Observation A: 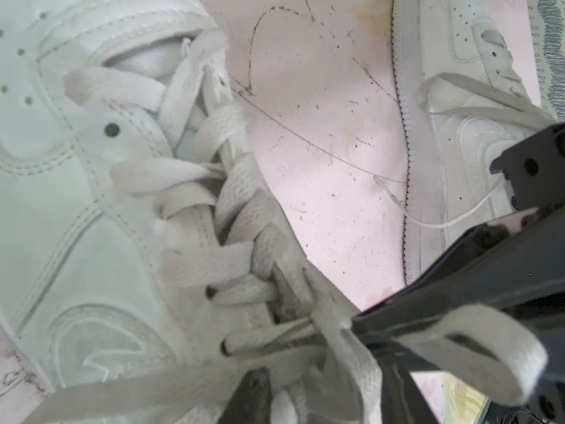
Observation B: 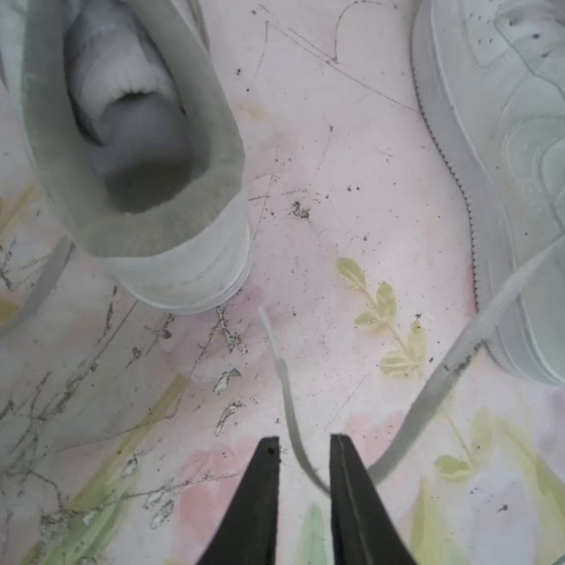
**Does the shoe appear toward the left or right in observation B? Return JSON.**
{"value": "left"}

